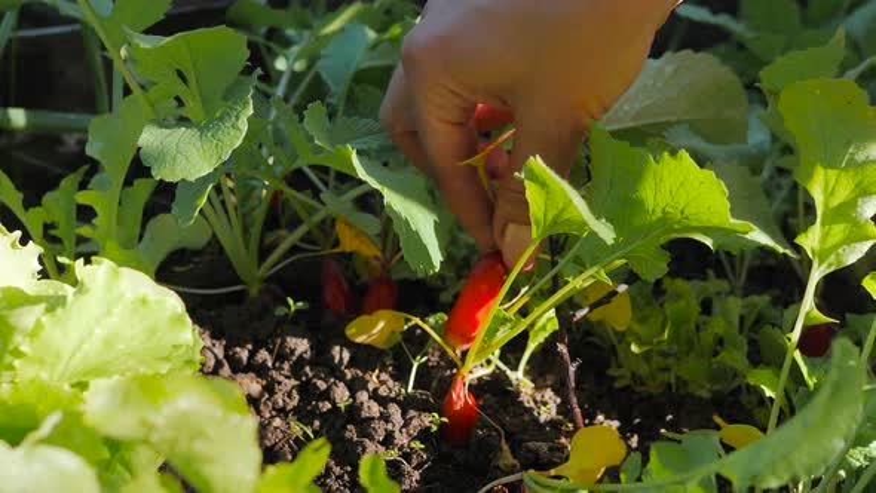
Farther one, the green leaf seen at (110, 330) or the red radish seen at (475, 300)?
The red radish
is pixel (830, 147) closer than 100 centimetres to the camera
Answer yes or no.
Yes
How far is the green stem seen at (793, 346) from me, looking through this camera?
63.1 centimetres
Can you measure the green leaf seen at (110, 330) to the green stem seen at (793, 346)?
25.8 centimetres
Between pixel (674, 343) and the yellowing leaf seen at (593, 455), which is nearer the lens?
The yellowing leaf seen at (593, 455)
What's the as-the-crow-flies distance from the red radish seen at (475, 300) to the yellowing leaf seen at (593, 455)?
10.3 centimetres
